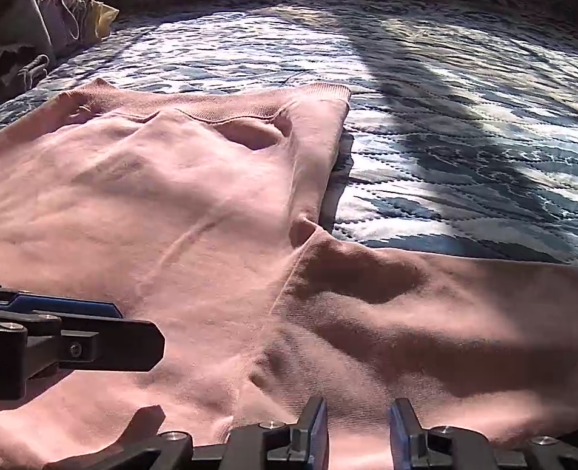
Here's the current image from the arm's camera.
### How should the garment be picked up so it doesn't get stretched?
Gently, gripping a fold of fabric

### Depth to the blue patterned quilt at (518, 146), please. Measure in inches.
13.8 in

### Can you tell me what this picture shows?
A pink sweatshirt lies spread out on a blue and white quilted cover in patchy sunlight, with black gripper parts in the foreground.

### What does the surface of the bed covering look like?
It has a blue and white pattern with wavy quilted stitching.

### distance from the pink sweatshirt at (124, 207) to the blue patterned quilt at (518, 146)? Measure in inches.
12.3 in

